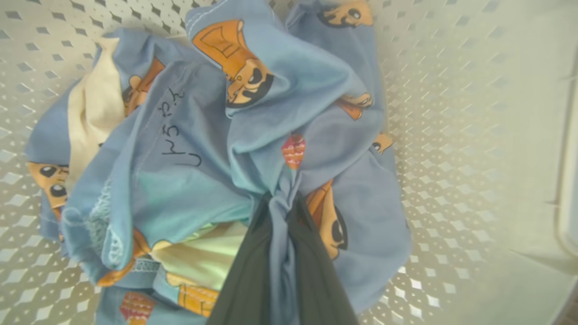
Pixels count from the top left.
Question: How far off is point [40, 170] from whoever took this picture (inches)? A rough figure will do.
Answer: approximately 5 inches

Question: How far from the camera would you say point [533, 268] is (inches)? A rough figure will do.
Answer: approximately 4 inches

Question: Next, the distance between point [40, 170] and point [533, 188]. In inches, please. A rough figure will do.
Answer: approximately 11 inches

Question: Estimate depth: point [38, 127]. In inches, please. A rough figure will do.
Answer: approximately 5 inches

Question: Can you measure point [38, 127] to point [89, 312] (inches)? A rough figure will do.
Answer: approximately 5 inches

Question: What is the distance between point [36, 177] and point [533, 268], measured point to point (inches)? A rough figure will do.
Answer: approximately 11 inches

